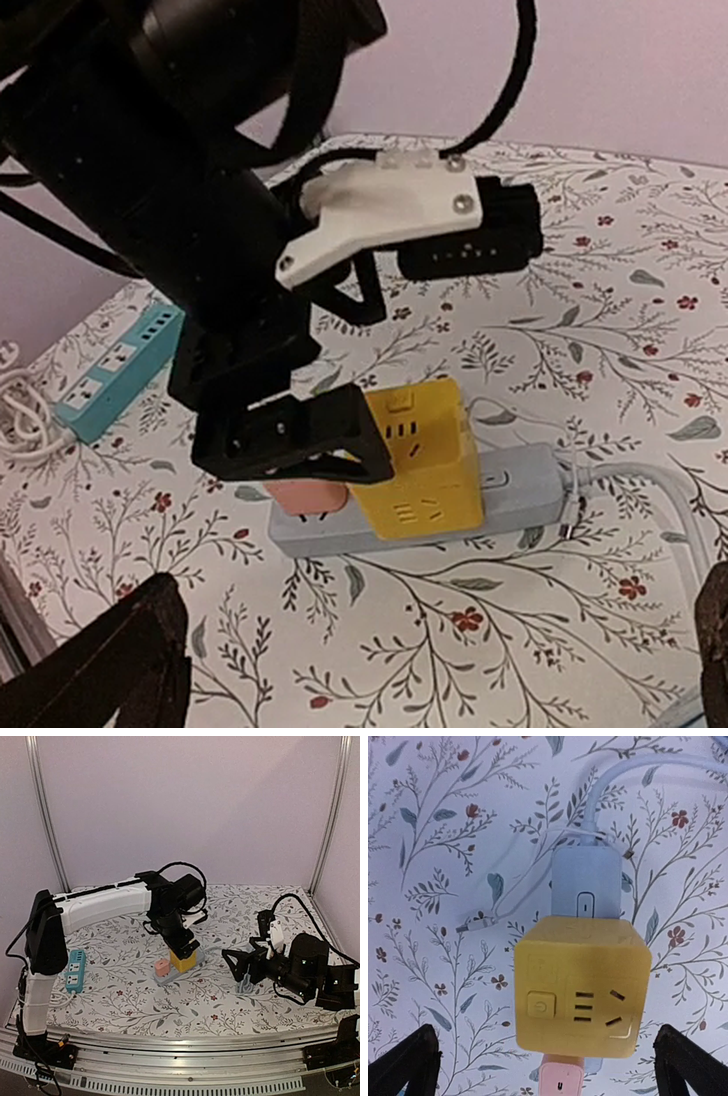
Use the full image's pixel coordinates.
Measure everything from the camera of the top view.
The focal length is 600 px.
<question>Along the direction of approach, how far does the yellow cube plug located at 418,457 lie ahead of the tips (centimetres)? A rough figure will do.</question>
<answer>16cm</answer>
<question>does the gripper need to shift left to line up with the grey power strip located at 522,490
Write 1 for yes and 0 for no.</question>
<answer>0</answer>
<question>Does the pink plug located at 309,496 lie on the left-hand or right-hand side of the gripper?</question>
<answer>left</answer>
